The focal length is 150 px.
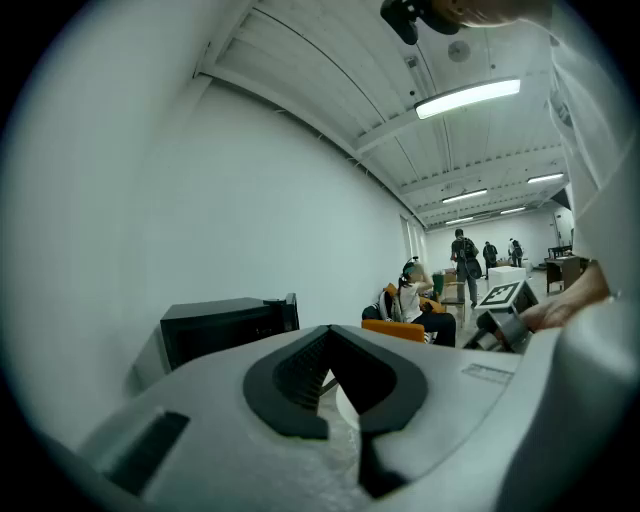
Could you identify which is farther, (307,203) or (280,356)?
(307,203)

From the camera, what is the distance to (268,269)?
961 mm

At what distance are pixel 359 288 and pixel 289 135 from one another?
71.00 inches

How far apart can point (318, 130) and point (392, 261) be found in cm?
226.6

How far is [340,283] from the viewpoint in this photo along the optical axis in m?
1.449

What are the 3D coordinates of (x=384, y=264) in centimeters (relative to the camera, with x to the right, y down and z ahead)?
(96.3, 15.3, 222.8)

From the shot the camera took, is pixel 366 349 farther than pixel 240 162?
No

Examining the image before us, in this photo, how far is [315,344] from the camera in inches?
3.46

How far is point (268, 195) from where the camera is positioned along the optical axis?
1041 millimetres

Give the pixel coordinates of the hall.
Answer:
(466,254)

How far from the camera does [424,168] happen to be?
2412 mm

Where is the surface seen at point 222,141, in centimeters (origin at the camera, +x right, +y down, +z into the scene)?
(-70.8, -80.6, 80.6)

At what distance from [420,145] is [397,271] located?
2212 mm

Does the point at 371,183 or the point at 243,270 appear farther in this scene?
the point at 371,183

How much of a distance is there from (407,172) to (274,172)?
109.67 inches

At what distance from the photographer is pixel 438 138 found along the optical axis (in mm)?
1631

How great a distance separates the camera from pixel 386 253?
2.341m

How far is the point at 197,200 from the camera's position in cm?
68.6
